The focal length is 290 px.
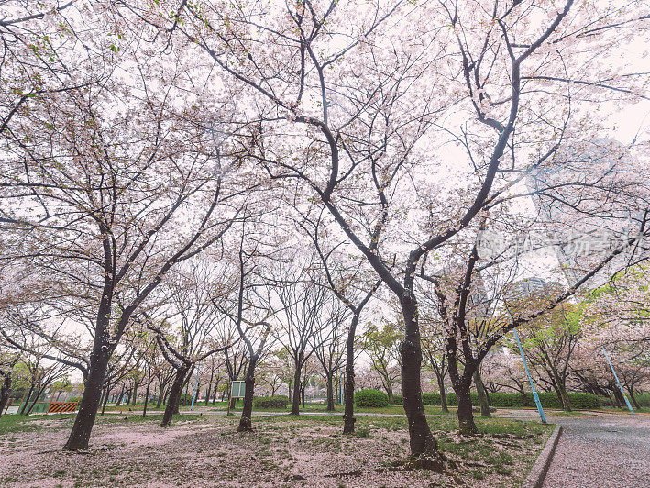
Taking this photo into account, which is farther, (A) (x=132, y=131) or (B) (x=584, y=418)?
(B) (x=584, y=418)

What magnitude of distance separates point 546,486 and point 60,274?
555 inches

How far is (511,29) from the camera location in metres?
5.16

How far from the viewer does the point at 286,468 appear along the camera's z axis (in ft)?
18.9

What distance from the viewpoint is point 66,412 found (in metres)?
26.0

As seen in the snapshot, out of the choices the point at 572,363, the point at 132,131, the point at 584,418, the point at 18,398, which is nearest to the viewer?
the point at 132,131

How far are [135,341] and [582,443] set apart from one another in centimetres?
1821

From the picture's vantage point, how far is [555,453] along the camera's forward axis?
7.39m

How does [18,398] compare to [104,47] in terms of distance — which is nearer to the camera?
[104,47]

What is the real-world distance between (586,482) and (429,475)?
2614mm

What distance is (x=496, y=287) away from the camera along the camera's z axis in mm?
14949

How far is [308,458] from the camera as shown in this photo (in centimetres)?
661

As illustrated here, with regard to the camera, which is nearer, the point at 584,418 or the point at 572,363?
the point at 584,418

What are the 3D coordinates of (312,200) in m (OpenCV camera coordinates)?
(-0.33, -1.05, 7.07)

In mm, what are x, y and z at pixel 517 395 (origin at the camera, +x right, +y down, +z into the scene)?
(17918, 14216, 28204)

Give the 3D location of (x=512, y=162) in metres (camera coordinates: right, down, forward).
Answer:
(4.31, -1.87, 6.94)

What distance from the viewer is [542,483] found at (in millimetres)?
5113

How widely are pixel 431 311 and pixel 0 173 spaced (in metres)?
16.8

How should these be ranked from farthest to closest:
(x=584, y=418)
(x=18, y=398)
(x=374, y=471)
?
(x=18, y=398) > (x=584, y=418) > (x=374, y=471)

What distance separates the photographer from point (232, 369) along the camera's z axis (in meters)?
21.5

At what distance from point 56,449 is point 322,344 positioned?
16322 millimetres

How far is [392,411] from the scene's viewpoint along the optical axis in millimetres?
20859

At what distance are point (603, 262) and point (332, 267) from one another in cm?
918
